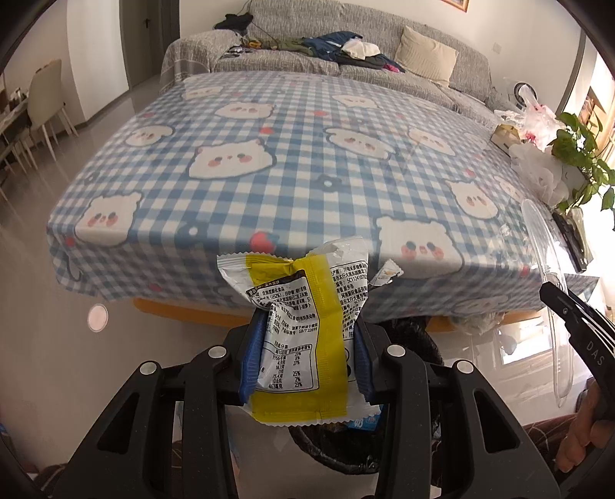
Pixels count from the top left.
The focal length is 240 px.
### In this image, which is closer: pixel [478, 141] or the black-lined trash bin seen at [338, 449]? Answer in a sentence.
Between pixel [478, 141] and the black-lined trash bin seen at [338, 449], the one more in the foreground is the black-lined trash bin seen at [338, 449].

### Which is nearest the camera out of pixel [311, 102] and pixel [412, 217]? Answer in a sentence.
Weighing pixel [311, 102] against pixel [412, 217] for camera distance, the nearer is pixel [412, 217].

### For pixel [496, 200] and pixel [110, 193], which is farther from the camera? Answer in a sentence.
Measured from the camera, the farther of pixel [496, 200] and pixel [110, 193] is pixel [496, 200].

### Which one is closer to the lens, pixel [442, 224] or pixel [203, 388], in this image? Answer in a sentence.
Between pixel [442, 224] and pixel [203, 388], the one more in the foreground is pixel [203, 388].

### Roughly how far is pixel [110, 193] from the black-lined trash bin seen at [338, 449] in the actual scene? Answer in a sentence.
The vector from pixel [110, 193] to the black-lined trash bin seen at [338, 449] has a length of 49.6cm.

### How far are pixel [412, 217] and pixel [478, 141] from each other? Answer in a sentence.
The 3D distance between pixel [412, 217] and pixel [478, 141] comes to 46.8cm.

